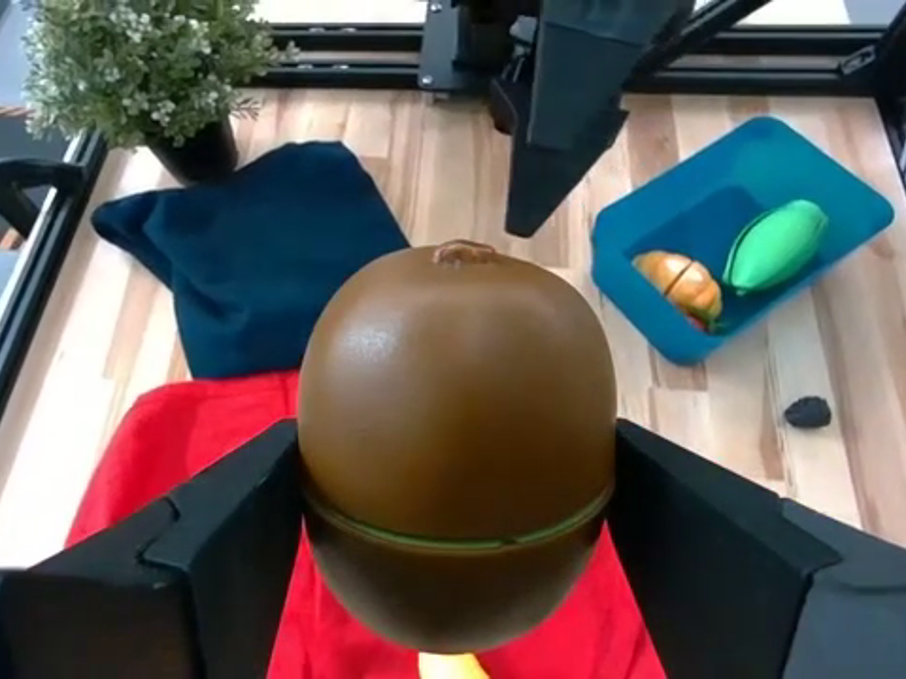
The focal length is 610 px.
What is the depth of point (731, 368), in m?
0.460
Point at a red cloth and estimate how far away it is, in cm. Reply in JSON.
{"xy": [191, 421], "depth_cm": 46.5}
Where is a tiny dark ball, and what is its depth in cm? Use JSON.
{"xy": [808, 414], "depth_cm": 42.4}
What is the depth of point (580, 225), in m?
0.528
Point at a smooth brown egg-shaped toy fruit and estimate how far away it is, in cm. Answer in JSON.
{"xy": [455, 380], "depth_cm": 8.0}
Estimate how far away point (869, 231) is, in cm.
43.8
